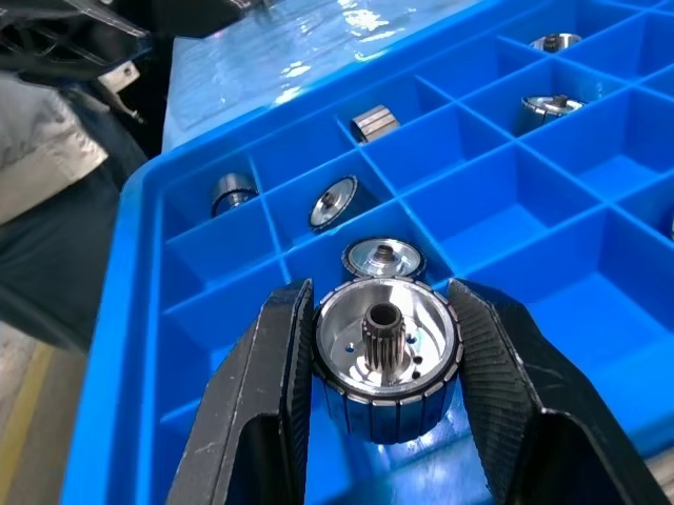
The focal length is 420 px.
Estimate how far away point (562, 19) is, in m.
0.24
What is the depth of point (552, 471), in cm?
6.1
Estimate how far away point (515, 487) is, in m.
0.07
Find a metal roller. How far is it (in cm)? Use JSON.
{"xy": [387, 341], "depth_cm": 8.2}
